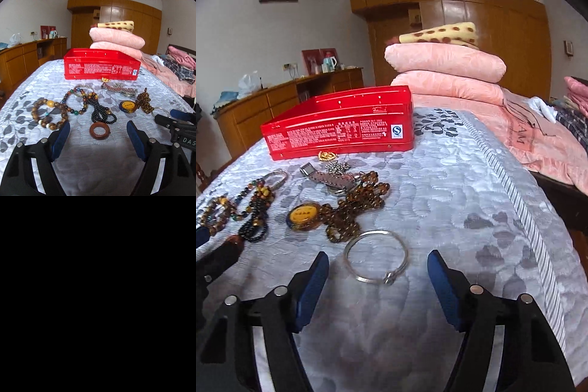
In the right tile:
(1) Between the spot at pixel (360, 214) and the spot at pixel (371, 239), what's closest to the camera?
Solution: the spot at pixel (371, 239)
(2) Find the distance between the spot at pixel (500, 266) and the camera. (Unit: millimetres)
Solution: ~108 mm
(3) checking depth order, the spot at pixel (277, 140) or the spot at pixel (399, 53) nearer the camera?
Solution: the spot at pixel (277, 140)
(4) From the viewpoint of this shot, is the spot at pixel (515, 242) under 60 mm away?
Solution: nope
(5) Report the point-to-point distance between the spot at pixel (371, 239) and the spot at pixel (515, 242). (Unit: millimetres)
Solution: ~116 mm
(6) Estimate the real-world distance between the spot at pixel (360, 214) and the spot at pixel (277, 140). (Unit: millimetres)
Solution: ~205 mm
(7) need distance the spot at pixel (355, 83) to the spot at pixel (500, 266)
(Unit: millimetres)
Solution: ~2946 mm
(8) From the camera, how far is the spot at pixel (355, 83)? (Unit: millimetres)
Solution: ~2396 mm
